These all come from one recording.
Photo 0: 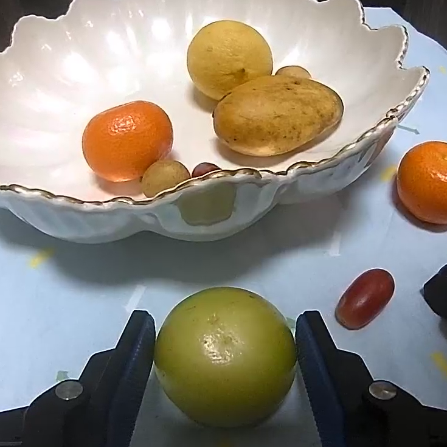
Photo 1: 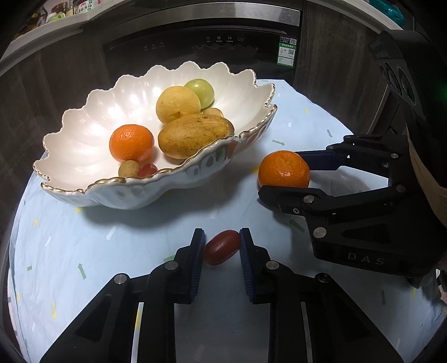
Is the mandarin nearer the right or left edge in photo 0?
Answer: left
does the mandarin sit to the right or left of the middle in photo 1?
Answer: left
